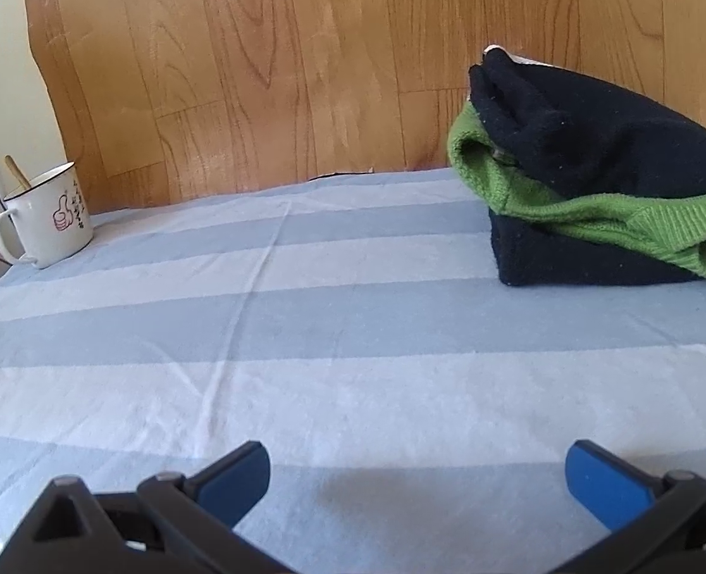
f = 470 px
Tell me if the blue-striped sheet seen at (412, 344) is beyond 10 inches from the camera.
no
Along the viewing direction, how far away is the surface at (615, 350), in inches? Answer in a sentence.
The depth is 7.0 inches.
Distance of the surface at (121, 252) relative to the folded black-and-green knitted garment seen at (608, 186), in inches? Tell me briefly.
About 14.8 inches.
What's the depth to the surface at (598, 190), in inches? Answer in a sentence.
The surface at (598, 190) sits about 8.6 inches away.
Is the folded black-and-green knitted garment seen at (608, 186) at less than 3 inches from the camera?
no
distance from camera to the surface at (309, 397), in inches? Tell me briefly.
Looks like 7.6 inches.
distance from camera to the surface at (152, 404), in inches? Tell me briefly.
8.1 inches, roughly.
